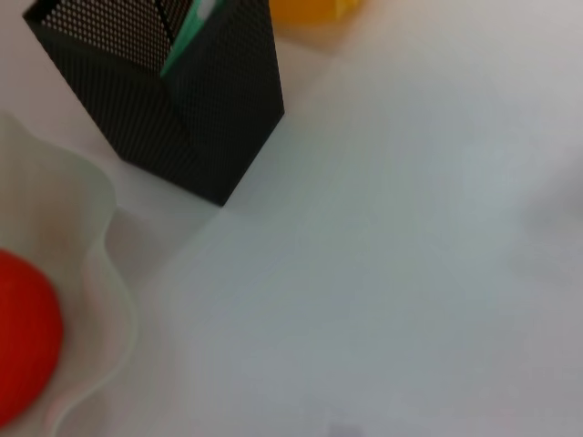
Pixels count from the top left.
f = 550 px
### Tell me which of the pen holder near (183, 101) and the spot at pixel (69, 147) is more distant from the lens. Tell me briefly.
The spot at pixel (69, 147), by depth.

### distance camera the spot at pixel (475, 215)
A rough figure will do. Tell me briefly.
Looks like 11 inches.

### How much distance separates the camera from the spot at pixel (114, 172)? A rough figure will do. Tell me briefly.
12 inches, roughly.

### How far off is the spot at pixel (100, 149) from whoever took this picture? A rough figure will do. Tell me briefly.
Around 13 inches.

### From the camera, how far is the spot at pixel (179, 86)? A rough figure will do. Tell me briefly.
Looks like 8 inches.

